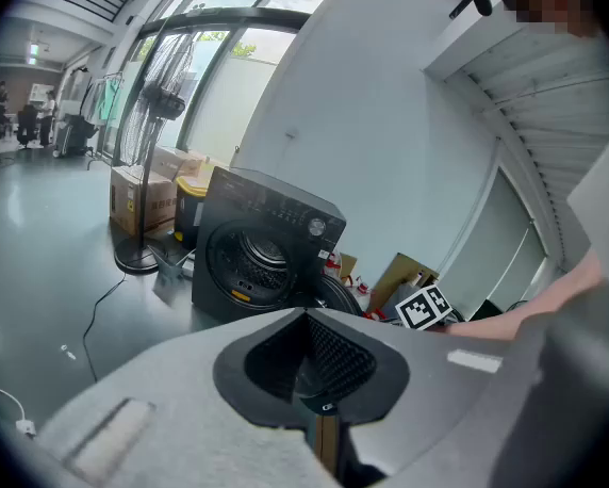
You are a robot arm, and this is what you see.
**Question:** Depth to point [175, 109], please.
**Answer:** 21.5 inches.

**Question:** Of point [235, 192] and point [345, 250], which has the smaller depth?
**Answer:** Point [235, 192].

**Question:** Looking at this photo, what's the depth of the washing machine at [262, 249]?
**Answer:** 35.3 inches.

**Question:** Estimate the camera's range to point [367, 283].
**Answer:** 62.3 inches.

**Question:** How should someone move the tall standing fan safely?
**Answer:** Unplug it, then hold the pole upright and mind the cord

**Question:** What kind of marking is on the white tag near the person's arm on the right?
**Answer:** Black-and-white square fiducial marker patterns

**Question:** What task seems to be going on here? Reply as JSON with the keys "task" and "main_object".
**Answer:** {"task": "using a gripper around a laundry appliance, possibly to load or unload it", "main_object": "washing machine"}

